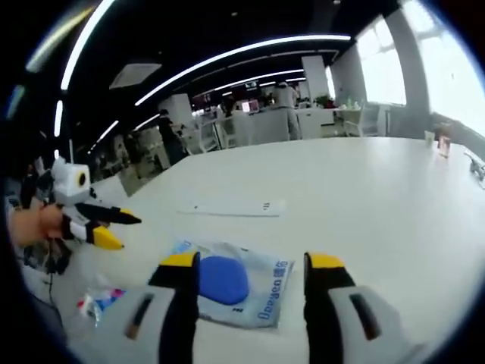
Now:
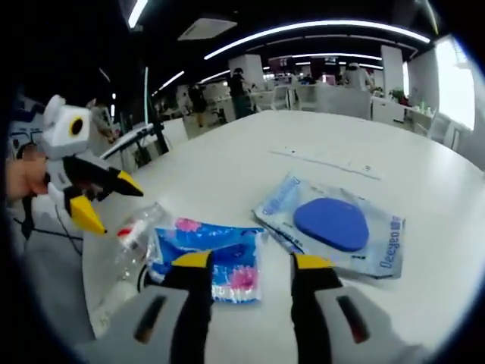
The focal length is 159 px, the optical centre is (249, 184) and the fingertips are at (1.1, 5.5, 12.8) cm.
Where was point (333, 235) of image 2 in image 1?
[215, 292]
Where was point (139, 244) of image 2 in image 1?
[92, 312]
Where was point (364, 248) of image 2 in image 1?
[243, 301]
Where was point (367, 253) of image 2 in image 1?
[245, 306]
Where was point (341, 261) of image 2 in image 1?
[223, 314]
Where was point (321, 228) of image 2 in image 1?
[205, 287]
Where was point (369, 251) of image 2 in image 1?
[247, 303]
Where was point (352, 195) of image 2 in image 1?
[235, 248]
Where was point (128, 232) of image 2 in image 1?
[82, 303]
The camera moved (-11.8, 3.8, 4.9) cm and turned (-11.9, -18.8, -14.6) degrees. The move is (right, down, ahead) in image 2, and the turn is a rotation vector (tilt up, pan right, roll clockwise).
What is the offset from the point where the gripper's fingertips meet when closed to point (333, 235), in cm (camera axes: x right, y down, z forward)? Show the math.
In image 1: (215, 292)
Lens distortion: too large to triangulate
Depth by eye ≈ 17.1 cm
Right of the camera ≈ 10.4 cm
Down from the camera ≈ 6.3 cm
Offset = (right, down, depth) - fingertips = (10.4, 6.3, 17.1) - (1.1, 5.5, 12.8) = (9.3, 0.8, 4.3) cm
Is that point where the fingertips would close? no
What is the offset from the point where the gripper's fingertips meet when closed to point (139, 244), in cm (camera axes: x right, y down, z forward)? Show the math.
In image 1: (92, 312)
Lens distortion: too large to triangulate
Depth by eye ≈ 18.4 cm
Right of the camera ≈ -16.4 cm
Down from the camera ≈ 9.0 cm
Offset = (right, down, depth) - fingertips = (-16.4, 9.0, 18.4) - (1.1, 5.5, 12.8) = (-17.5, 3.5, 5.6) cm
Is that point where the fingertips would close? no
